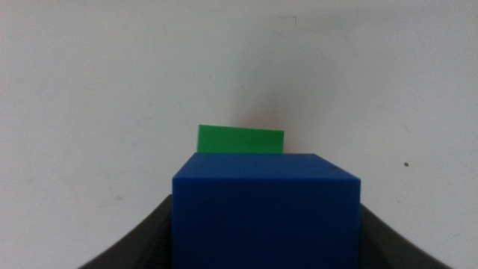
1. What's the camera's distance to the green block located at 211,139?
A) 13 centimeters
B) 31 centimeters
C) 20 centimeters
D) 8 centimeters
C
